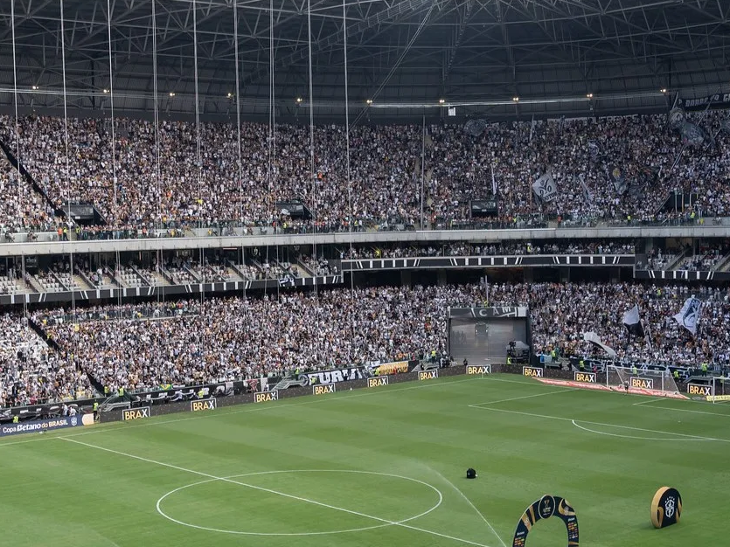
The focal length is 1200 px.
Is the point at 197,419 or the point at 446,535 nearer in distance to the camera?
the point at 446,535

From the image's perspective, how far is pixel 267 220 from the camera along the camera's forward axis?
243 feet

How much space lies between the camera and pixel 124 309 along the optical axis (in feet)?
218

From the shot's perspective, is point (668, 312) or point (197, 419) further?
point (668, 312)

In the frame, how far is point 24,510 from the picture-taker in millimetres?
38026

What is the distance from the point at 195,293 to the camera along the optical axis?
6986 cm

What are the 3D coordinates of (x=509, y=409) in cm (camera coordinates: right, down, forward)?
(693, 656, 5764)

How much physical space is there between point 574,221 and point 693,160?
867cm

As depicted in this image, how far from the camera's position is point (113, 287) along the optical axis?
219 ft

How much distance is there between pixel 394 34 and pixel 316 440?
38.4 m

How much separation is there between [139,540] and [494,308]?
45086 millimetres

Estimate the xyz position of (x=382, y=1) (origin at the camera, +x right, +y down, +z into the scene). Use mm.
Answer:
(991, -15772, 69649)

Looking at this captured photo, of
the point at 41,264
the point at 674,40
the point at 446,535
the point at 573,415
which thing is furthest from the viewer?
the point at 674,40

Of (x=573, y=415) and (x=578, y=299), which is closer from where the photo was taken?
(x=573, y=415)

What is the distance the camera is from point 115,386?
196 ft

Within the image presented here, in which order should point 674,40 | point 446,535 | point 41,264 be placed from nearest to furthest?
point 446,535
point 41,264
point 674,40

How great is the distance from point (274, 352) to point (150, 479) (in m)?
24.8

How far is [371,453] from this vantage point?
4661cm

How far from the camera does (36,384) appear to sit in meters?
57.6

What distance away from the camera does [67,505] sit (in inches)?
1525

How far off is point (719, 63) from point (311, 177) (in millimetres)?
27985

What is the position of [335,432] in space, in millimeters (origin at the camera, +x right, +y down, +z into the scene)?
(-1303, 6894, 51772)

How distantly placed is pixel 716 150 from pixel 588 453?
3715 cm
